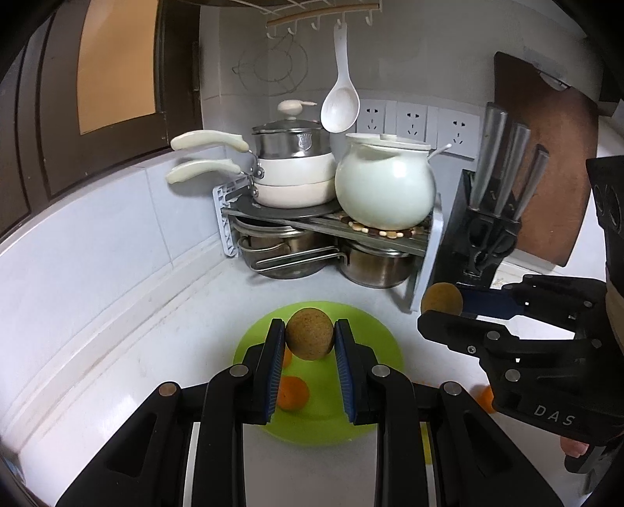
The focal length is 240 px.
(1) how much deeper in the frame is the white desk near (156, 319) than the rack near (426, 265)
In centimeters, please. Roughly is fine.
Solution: The white desk near (156, 319) sits 6 centimeters further back.
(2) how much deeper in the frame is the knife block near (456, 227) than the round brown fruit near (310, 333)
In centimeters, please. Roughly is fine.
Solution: The knife block near (456, 227) sits 19 centimeters further back.
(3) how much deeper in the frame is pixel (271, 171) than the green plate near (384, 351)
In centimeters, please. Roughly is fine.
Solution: Pixel (271, 171) sits 8 centimeters further back.
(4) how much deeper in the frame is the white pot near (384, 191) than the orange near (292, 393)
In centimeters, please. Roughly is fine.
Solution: The white pot near (384, 191) sits 5 centimeters further back.
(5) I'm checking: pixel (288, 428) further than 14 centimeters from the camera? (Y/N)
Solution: Y
